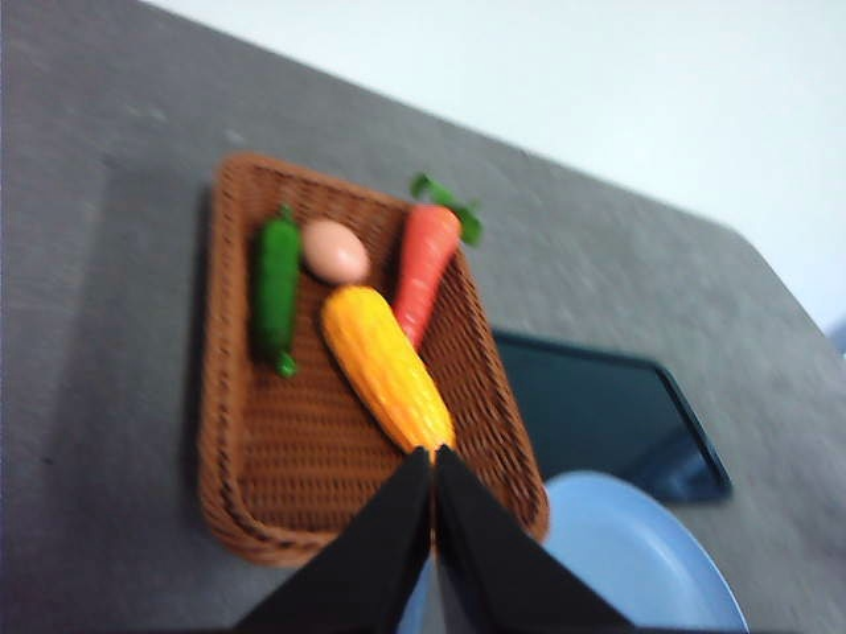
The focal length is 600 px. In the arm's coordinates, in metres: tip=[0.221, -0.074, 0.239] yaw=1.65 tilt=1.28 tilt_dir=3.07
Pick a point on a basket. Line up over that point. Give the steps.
Basket: pixel (307, 429)
Spot straight below the gripper: below the image
Gap right in the image ≈ 0.014 m
Gap up in the image ≈ 0.167 m
Image right, in the arm's axes = (cos(yaw), sin(yaw)) = (cos(1.65), sin(1.65)) = (-0.079, 0.997)
Image up, in the arm's axes = (-sin(yaw), cos(yaw)) = (-0.997, -0.079)
Move = gap right * image right + gap up * image up = 0.014 * (-0.079, 0.997) + 0.167 * (-0.997, -0.079) = (-0.168, 0.001) m
New position = tip + move = (0.221, -0.074) + (-0.168, 0.001) = (0.053, -0.073) m
Distance to move = sqrt((-0.168)^2 + 0.001^2) = 0.168 m
Lined up before moving (within 0.02 m)? 0.168 >= 0.02, so no
